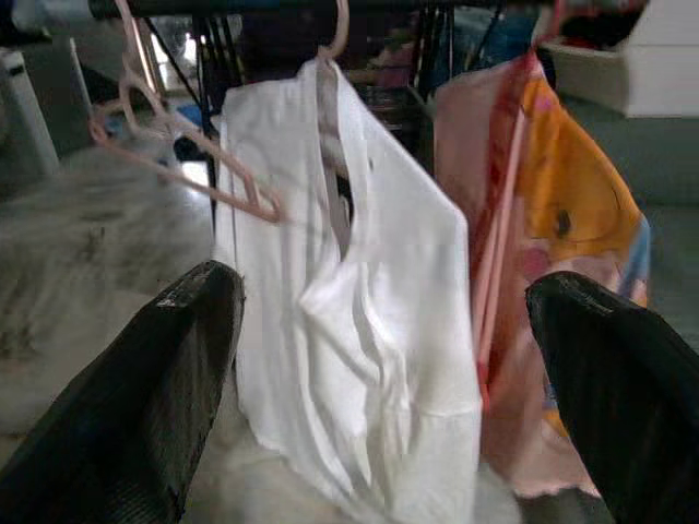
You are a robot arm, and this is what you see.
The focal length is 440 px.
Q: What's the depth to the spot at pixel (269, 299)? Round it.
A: 0.66 meters
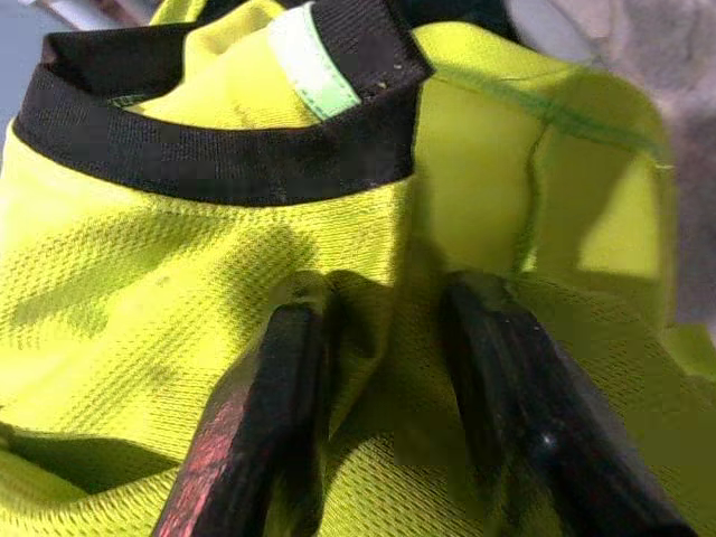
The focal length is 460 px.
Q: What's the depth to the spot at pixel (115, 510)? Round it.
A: 0.08 meters
